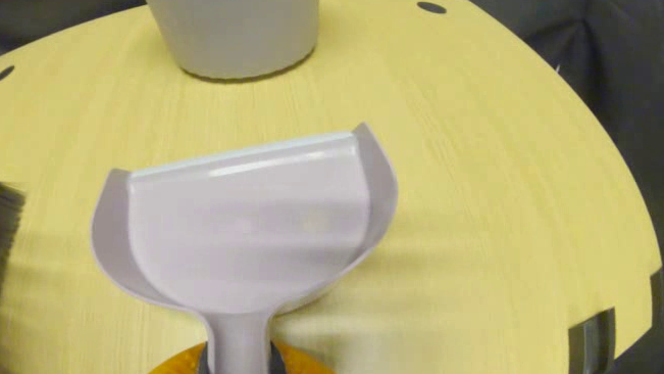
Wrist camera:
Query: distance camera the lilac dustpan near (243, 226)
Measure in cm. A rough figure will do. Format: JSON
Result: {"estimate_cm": 19}
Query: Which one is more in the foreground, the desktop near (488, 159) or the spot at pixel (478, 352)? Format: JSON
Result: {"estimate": "spot at pixel (478, 352)"}
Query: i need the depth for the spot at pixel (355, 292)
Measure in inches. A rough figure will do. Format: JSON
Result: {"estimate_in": 8}
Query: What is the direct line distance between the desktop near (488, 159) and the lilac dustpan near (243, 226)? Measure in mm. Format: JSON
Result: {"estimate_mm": 234}
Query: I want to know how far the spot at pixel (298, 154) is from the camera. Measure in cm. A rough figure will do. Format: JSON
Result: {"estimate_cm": 23}
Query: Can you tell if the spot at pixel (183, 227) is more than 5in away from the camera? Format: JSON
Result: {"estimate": true}
